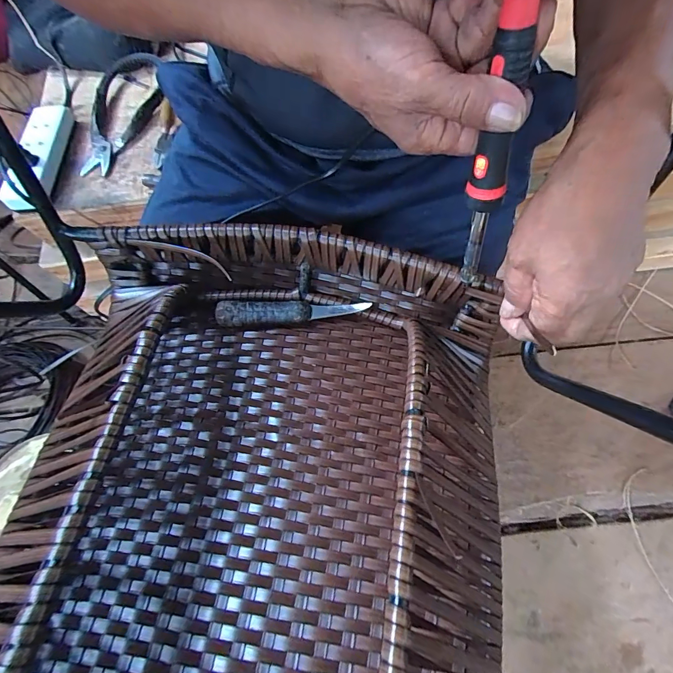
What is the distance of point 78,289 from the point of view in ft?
1.145

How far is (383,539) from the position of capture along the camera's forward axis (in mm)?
283

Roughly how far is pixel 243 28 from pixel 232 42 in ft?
0.046

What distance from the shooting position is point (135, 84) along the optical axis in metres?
0.555

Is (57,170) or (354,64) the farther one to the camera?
(57,170)

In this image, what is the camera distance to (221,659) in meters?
0.235

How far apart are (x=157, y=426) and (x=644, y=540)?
0.693 metres

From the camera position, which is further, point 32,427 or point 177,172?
point 32,427

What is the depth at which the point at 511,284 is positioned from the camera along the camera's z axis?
26.7 centimetres

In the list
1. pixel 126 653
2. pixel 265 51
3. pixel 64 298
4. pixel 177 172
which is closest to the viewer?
pixel 265 51

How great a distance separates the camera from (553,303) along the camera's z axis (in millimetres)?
238

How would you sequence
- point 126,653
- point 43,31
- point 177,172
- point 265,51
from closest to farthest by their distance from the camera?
point 265,51 → point 126,653 → point 177,172 → point 43,31

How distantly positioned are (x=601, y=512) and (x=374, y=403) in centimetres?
49.4

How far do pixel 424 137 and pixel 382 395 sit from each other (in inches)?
8.47

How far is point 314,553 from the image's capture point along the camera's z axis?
272 millimetres

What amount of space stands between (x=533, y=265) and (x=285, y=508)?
23.9 centimetres

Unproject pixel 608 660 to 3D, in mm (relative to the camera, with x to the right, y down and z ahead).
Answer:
(352, 419, 532)

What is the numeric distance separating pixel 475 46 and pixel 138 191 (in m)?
0.437

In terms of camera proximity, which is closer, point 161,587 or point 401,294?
point 161,587

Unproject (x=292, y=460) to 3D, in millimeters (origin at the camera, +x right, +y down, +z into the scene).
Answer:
(-35, 98, 308)

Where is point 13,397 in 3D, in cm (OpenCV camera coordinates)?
(-59.9, 11.1, 69.3)

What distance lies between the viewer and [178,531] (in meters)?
0.274

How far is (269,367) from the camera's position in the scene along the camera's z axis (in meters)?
0.354
